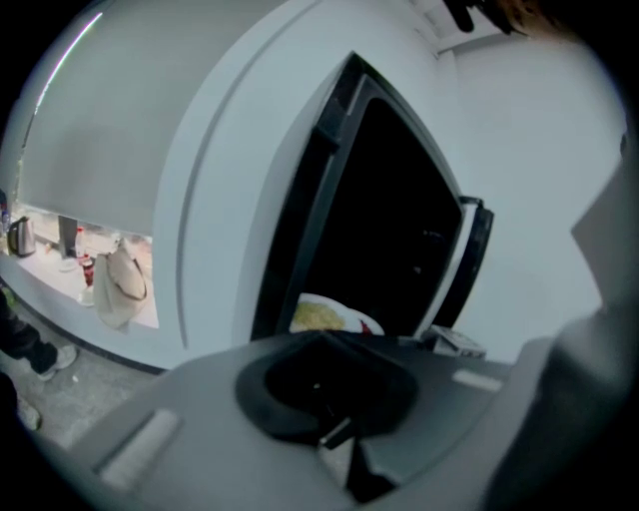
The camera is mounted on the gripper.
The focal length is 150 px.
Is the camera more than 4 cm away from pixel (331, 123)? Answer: Yes
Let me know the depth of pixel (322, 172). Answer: 9.6 cm
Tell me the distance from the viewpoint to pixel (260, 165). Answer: 37.7 cm
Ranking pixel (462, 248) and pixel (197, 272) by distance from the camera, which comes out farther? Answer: Pixel (197, 272)
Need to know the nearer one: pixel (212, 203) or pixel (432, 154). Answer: Pixel (432, 154)
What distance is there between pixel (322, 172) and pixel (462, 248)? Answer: 34.2 cm
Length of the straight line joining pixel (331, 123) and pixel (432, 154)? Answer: 15.5 cm
